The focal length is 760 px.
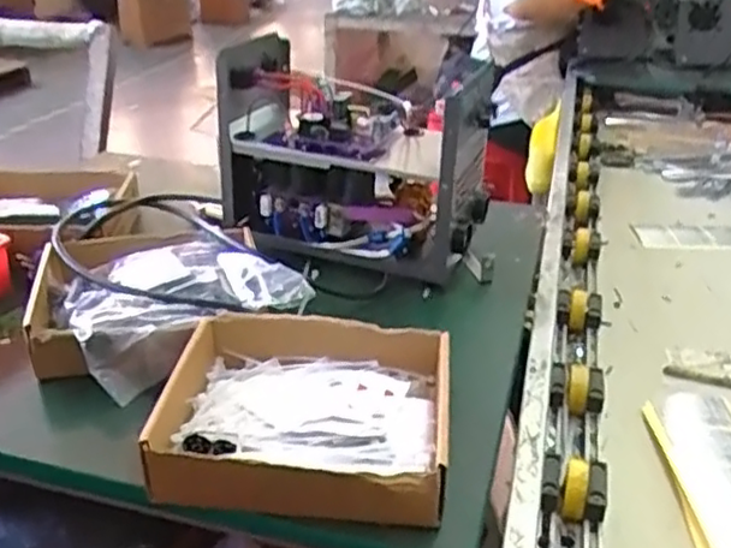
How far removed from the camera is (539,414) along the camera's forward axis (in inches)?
25.83

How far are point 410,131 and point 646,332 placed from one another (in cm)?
38.2

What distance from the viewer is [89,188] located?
3.146ft

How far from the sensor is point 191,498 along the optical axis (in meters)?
0.54

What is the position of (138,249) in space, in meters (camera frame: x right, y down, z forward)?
(-0.241, -0.026, 0.812)

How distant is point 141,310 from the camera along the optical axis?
27.14 inches

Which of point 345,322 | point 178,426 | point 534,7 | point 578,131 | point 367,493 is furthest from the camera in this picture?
point 534,7

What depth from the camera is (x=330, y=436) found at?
0.59 metres

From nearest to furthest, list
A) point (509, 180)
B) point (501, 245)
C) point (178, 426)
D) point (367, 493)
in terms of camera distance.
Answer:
point (367, 493) → point (178, 426) → point (501, 245) → point (509, 180)

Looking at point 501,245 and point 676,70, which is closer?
point 501,245

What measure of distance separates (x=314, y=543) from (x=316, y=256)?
41.5 cm

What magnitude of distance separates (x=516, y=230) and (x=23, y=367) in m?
0.61

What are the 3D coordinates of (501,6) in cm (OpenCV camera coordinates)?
(35.4, -69.3, 197.8)

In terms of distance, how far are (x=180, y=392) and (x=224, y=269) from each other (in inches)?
7.37

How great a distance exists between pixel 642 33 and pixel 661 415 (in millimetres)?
1468

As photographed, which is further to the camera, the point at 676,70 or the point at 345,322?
the point at 676,70

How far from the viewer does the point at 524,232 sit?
996mm

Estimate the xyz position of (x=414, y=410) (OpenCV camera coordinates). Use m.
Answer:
(0.040, 0.113, 0.630)

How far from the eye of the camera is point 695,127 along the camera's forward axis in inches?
66.69

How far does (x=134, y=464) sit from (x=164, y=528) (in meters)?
0.07

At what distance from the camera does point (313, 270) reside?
2.863 feet

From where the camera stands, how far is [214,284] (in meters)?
0.74

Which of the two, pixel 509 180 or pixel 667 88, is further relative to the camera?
pixel 509 180
